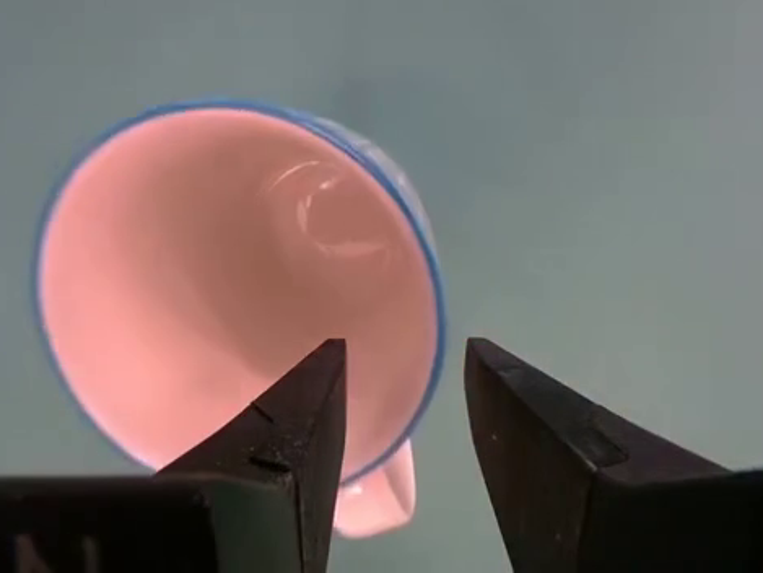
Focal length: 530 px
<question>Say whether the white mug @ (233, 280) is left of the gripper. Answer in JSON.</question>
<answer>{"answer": true}</answer>
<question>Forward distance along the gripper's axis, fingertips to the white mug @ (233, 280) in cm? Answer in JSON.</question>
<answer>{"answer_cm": 4.1}</answer>
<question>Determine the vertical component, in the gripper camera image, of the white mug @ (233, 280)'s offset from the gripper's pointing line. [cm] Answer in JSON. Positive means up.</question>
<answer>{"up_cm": 0.5}</answer>
